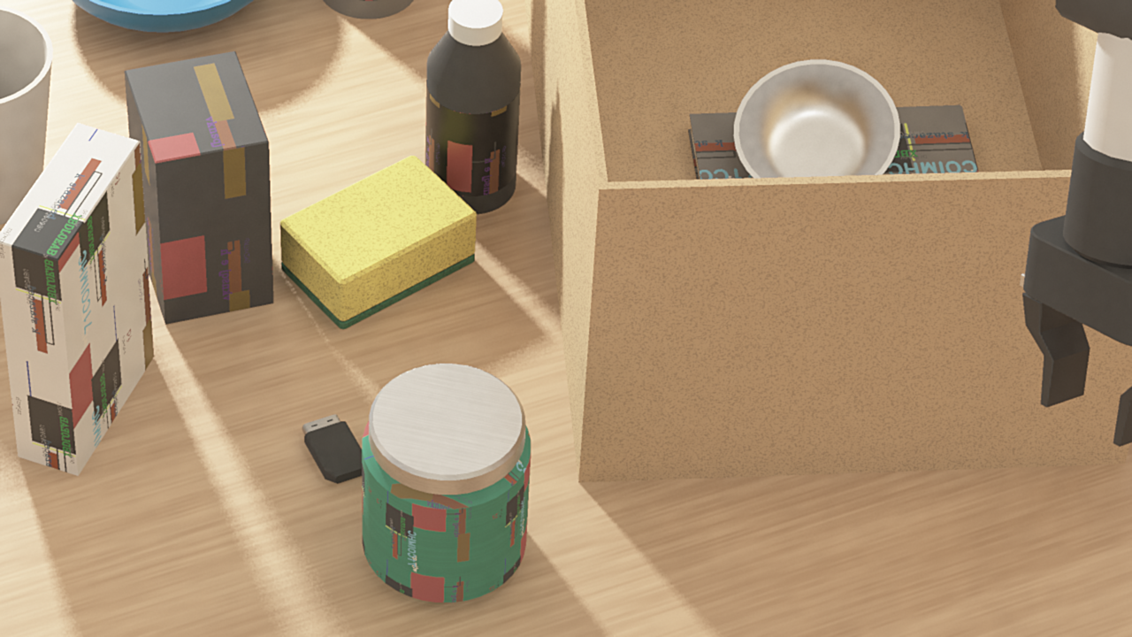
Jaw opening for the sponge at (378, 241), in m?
0.07

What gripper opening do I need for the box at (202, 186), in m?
0.07

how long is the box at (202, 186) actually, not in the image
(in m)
0.15

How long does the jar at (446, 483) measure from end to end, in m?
0.12

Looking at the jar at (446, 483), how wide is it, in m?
0.08

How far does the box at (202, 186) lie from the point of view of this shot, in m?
1.83

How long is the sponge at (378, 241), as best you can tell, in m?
0.10

